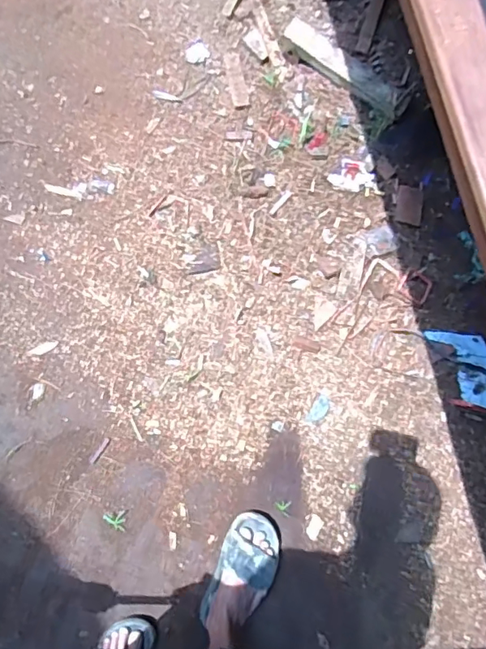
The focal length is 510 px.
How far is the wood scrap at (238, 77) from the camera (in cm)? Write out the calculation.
Edges: (227, 52), (243, 108)
Real size ≈ 14.2 cm
Apparent size = √((243 - 227)² + (108 - 52)²) = 58 px
Depth = focal length · real size / apparent size = 510 · 14.2 / 58 = 124.9 cm
